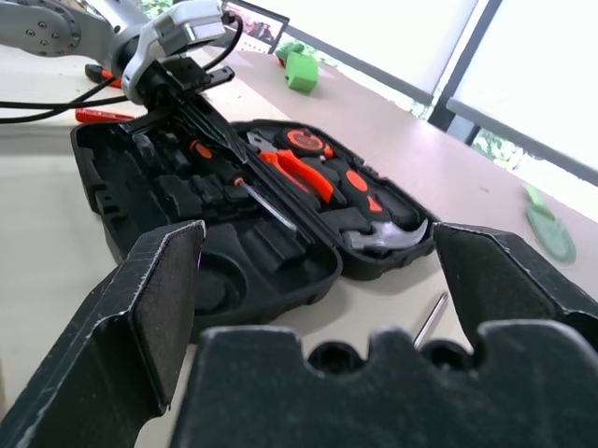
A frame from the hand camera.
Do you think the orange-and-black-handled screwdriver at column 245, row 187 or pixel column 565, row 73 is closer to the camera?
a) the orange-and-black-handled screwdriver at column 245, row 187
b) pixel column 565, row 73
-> a)
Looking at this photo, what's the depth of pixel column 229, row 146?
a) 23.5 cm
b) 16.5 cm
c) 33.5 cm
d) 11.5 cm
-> c)
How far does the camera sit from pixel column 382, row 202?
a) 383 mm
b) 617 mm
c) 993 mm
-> a)
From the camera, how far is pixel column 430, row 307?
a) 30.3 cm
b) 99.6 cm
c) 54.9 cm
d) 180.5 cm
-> a)
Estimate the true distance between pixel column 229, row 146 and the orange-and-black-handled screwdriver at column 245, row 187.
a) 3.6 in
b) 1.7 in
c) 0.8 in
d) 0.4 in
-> b)
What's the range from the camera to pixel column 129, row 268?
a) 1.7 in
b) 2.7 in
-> b)
